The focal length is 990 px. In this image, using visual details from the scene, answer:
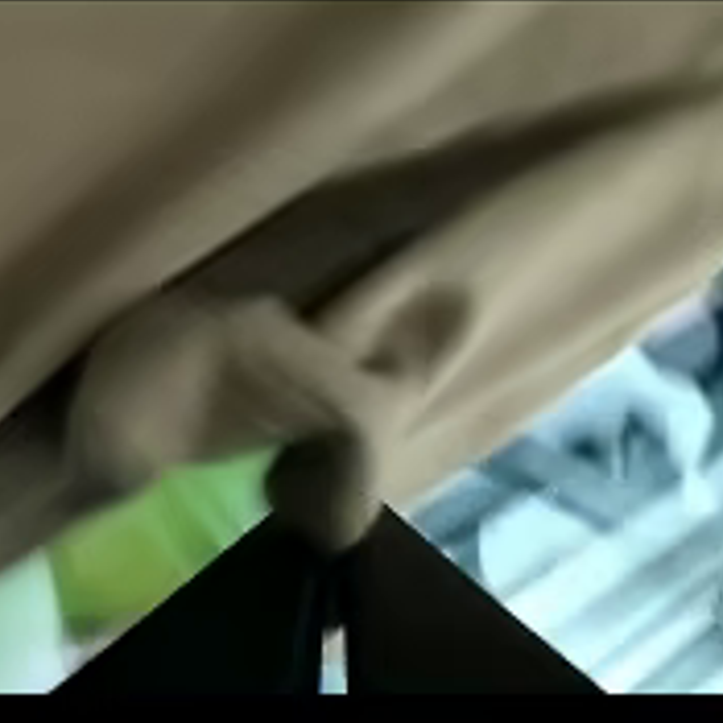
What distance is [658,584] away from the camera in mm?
462

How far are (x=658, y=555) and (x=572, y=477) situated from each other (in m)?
0.10

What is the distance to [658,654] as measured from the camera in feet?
1.55

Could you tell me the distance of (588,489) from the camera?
374 mm

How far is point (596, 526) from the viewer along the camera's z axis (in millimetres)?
389

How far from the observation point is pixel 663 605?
47.4 cm

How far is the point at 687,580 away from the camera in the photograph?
1.565 ft

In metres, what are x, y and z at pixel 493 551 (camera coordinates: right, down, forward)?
(0.047, 0.068, 0.357)

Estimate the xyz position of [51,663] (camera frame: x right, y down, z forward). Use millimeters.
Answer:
(-80, 78, 254)

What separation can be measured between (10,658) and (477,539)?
6.50 inches

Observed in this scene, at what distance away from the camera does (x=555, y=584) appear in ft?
1.29

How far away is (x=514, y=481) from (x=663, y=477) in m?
0.09

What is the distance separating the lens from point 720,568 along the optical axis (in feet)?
1.58

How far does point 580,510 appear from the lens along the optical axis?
37.6 centimetres

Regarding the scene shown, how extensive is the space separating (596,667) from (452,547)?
164 mm

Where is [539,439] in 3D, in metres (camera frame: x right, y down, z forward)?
(0.060, 0.027, 0.339)
